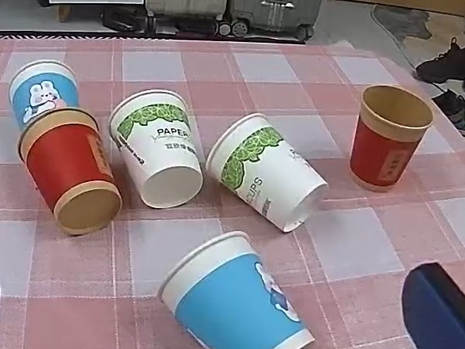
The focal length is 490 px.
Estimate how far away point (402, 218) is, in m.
0.431
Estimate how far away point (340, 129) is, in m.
0.548
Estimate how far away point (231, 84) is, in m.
0.611
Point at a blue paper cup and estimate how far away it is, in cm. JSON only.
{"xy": [218, 291], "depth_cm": 27.7}
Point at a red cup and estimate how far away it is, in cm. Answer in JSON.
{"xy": [60, 149], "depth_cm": 37.7}
